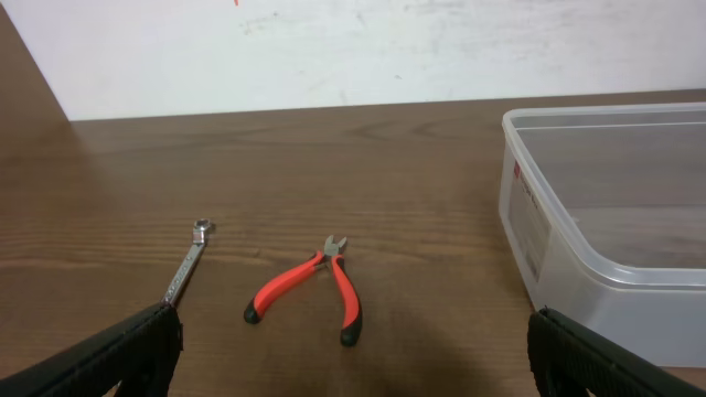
- From the jaws, how far left or right is the silver wrench? Reply in plain English.
- Probably 14.8 centimetres left.
- Left/right offset of the container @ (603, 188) with respect to the end effector? Reply in plain English.
- I'd say 23.3 centimetres right.
- fingertips to the container, forward component along the approach axis only? Reply in plain English.
- Approx. 23.4 centimetres.
- Camera-to-silver wrench range? Reply in plain English.
- Looks like 35.0 centimetres.
